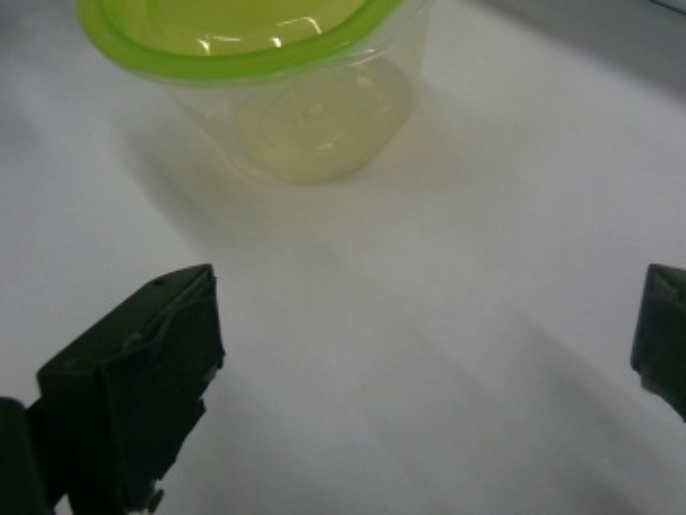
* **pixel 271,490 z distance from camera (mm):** 124
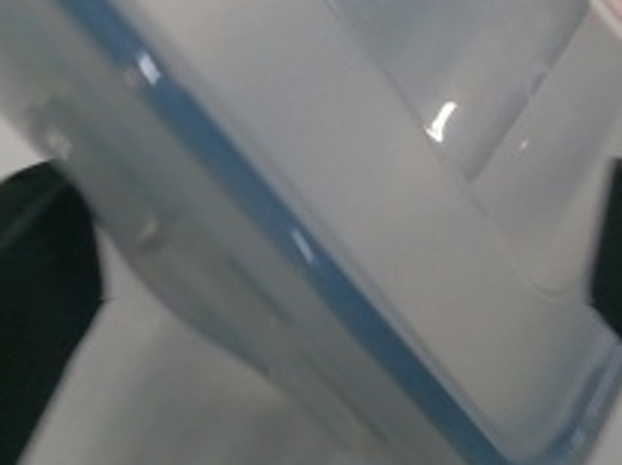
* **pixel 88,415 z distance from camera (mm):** 142
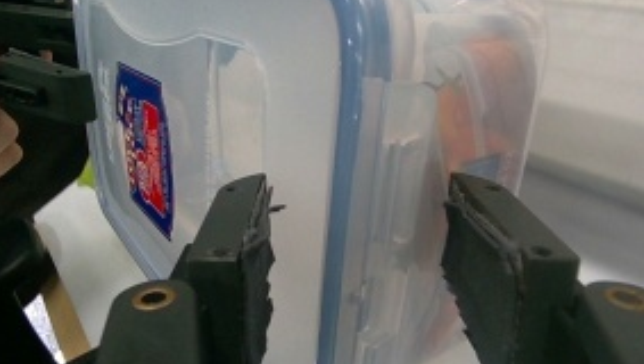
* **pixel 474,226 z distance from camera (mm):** 87
